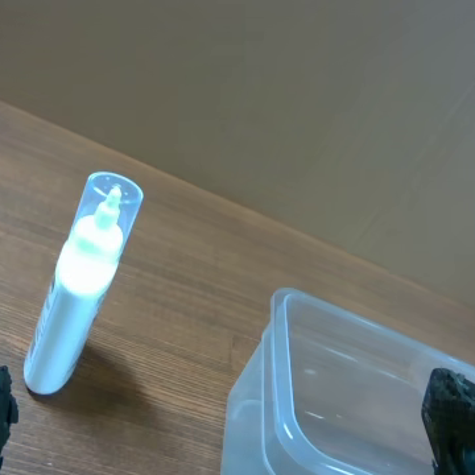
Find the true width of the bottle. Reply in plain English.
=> Something like 27 mm.
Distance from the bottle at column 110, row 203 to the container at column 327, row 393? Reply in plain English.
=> approx 212 mm
